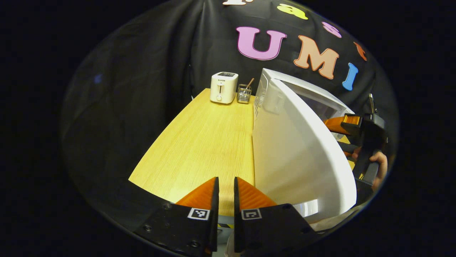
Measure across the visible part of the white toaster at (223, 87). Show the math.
True span ~ 13.7 cm
Edges: (210, 86), (236, 89)
Span in pixels = sqrt((236 - 210)**2 + (89 - 86)**2) = 26 px
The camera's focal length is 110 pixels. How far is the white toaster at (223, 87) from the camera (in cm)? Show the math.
Distance = focal length * true span / span in pixels = 110 * 13.7 / 26 = 58.0 cm
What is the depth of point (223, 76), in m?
0.53
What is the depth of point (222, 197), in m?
0.24
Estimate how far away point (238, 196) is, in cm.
9.4
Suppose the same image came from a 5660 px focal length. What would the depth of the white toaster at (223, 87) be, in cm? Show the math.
Distance = focal length * true span / span in pixels = 5660 * 13.7 / 26 = 2982.4 cm
